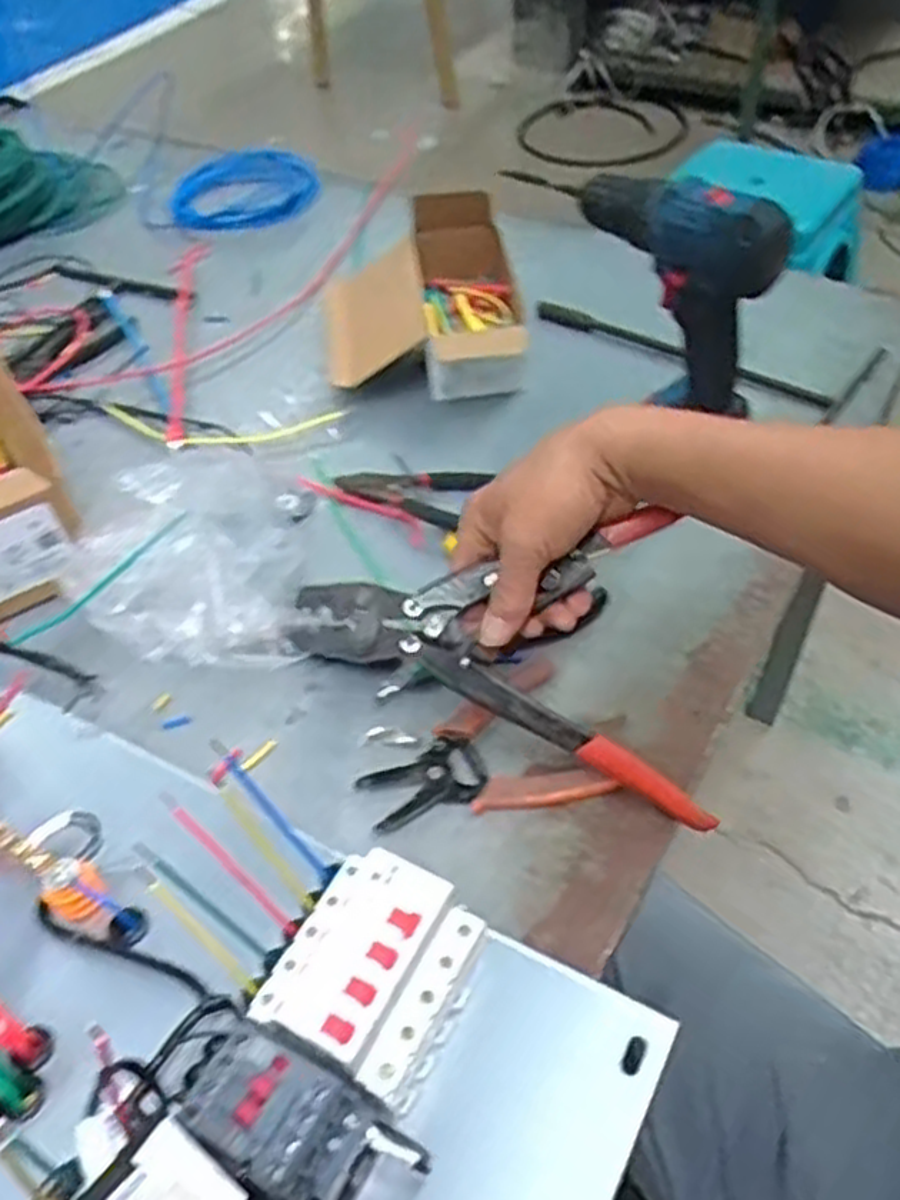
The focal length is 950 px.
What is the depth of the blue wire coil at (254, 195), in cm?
113.5
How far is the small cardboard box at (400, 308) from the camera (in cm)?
86.7
